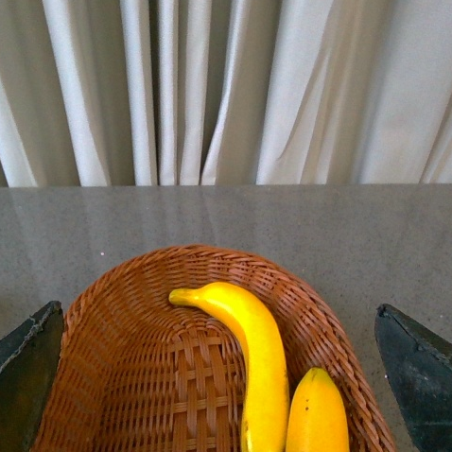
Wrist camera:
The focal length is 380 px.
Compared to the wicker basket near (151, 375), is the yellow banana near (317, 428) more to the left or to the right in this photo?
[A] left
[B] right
B
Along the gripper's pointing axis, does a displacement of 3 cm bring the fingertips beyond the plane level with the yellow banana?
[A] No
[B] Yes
A
